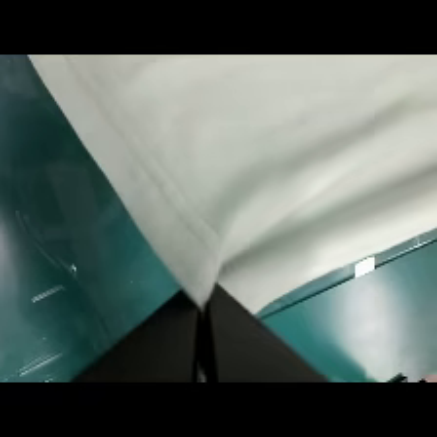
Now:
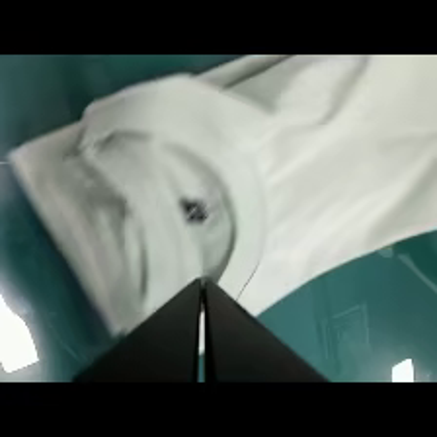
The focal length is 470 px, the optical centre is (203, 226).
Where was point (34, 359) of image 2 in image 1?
out of view
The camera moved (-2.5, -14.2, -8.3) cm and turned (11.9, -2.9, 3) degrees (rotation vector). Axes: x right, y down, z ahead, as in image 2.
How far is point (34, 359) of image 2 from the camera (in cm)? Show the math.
Match in image 1: out of view, so can't triangulate
Depth ≈ 32.8 cm
